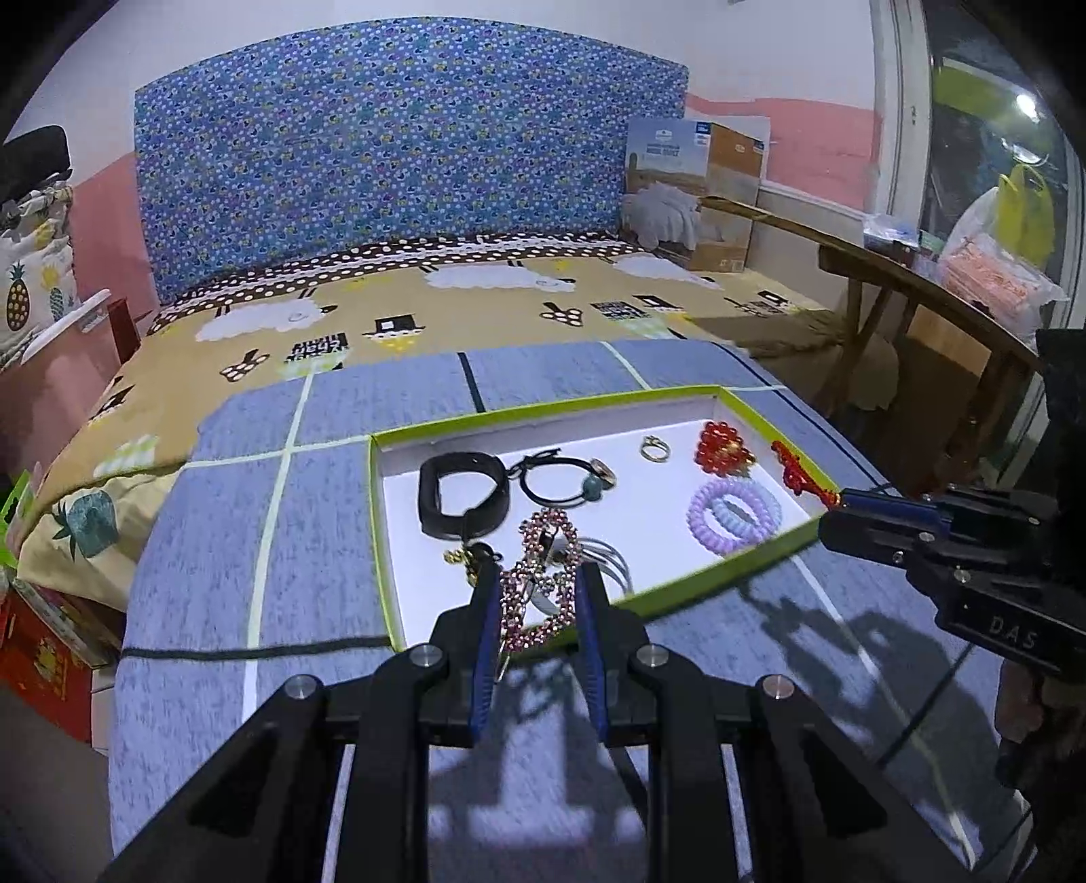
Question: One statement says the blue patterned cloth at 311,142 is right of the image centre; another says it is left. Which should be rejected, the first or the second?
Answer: the first

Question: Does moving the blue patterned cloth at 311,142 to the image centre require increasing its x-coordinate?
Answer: yes

